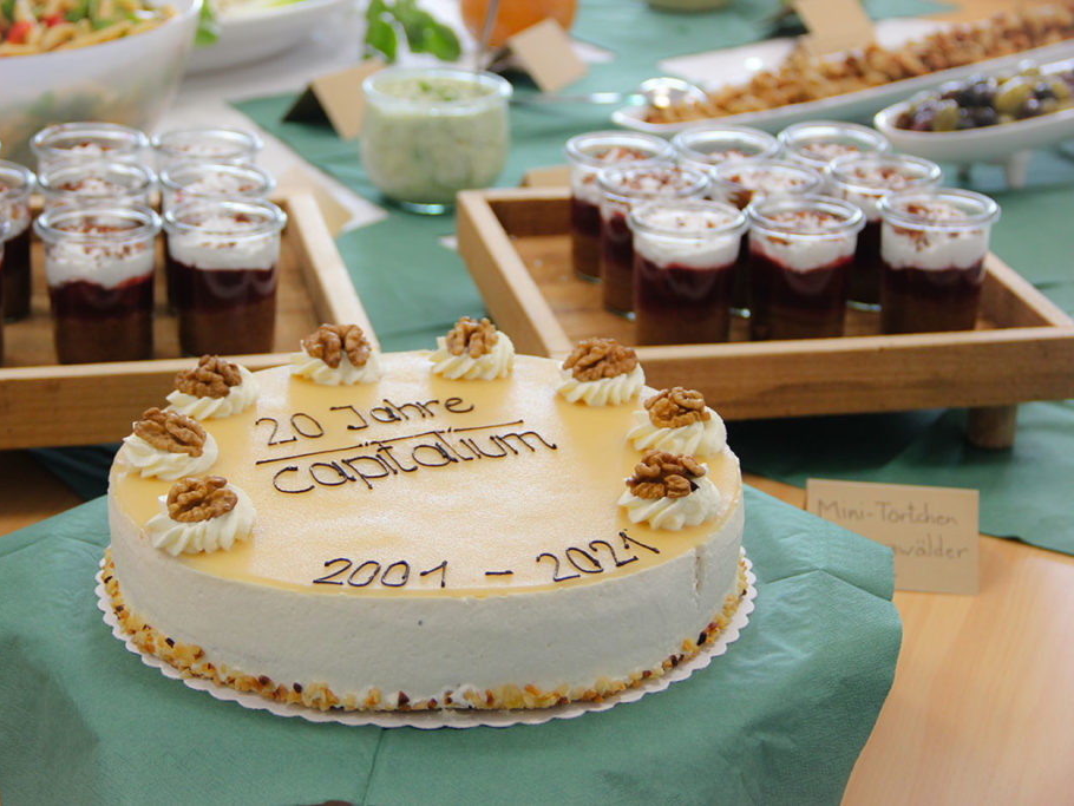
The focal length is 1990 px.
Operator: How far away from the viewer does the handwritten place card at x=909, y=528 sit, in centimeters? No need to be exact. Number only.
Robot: 99
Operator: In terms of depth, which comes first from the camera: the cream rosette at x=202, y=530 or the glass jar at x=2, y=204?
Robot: cream rosette
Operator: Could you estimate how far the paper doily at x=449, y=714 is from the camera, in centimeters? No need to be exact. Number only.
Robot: 79
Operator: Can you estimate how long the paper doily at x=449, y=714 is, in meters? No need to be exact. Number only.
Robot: 0.24
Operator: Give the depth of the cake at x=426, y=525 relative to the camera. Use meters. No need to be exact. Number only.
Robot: 0.82
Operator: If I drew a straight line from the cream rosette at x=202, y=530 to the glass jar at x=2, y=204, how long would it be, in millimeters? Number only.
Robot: 367
